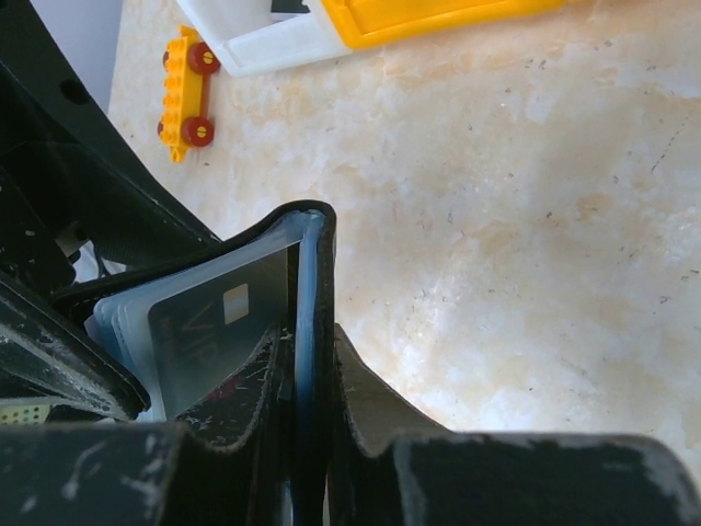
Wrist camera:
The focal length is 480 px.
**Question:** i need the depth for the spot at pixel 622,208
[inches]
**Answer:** 8

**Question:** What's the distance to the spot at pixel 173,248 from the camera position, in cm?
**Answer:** 15

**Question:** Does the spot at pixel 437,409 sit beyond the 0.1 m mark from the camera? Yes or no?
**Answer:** yes

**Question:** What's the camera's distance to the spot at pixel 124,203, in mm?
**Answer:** 143

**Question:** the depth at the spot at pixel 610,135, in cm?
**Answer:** 22

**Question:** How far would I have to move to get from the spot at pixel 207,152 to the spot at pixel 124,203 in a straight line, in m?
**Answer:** 0.31

